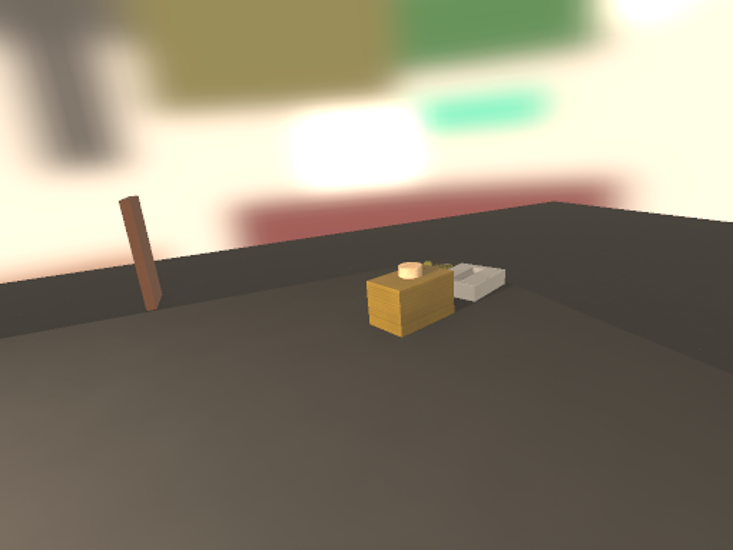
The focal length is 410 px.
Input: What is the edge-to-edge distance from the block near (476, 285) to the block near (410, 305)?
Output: 3.8 centimetres
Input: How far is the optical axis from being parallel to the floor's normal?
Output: 73 degrees
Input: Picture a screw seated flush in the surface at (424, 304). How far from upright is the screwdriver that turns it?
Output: 90 degrees
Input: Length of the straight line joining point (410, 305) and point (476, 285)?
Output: 12.0 centimetres
